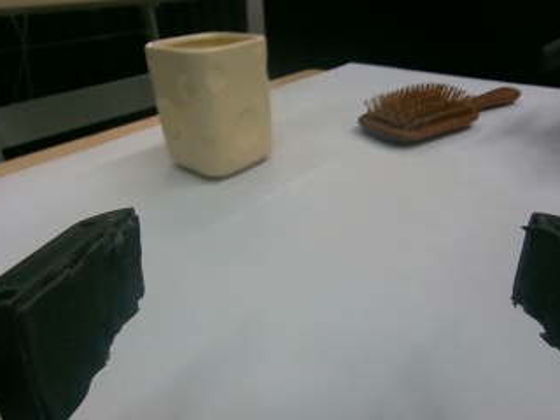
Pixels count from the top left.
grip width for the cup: 96 millimetres
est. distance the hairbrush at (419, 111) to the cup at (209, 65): 225 millimetres
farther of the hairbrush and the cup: the hairbrush
